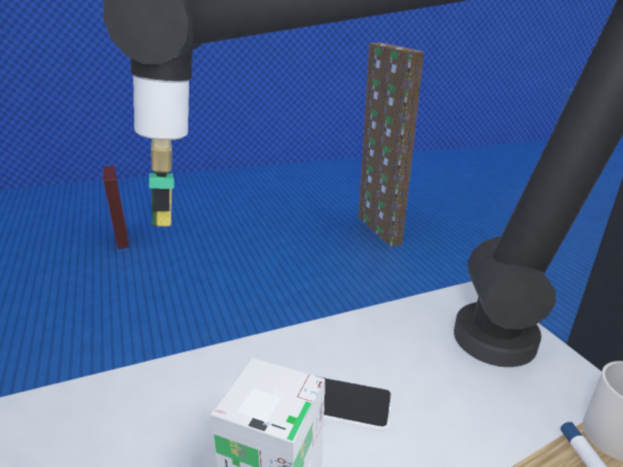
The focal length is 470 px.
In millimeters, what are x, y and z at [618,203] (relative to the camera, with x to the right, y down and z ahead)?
(649, -63, 997)

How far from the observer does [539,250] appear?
64.9 cm

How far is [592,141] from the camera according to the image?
1.890 feet

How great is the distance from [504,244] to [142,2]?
1.846 ft

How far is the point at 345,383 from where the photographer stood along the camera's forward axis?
67.4 cm

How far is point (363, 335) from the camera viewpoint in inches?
30.75

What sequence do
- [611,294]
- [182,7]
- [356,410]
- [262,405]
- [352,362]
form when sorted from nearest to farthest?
[262,405], [182,7], [356,410], [352,362], [611,294]

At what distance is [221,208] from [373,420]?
2418 mm

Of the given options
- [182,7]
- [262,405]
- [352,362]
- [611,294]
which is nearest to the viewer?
[262,405]

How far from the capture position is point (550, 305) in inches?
26.39

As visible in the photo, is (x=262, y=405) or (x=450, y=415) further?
(x=450, y=415)

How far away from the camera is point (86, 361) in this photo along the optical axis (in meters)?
1.729

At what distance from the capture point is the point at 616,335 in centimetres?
105.3

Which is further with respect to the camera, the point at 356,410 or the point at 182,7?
the point at 356,410

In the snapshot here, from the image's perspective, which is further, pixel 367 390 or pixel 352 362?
pixel 352 362

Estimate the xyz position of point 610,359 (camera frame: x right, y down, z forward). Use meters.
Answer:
(0.683, 0.288, 1.077)

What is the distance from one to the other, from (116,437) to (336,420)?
282mm

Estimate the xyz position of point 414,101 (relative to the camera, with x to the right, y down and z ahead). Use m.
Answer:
(0.471, -0.605, 2.165)

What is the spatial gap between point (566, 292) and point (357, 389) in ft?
6.051

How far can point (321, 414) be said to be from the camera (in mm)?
443

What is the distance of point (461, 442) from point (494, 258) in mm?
262

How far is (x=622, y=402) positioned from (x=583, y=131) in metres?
0.323

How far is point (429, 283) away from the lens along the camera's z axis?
2.202 metres
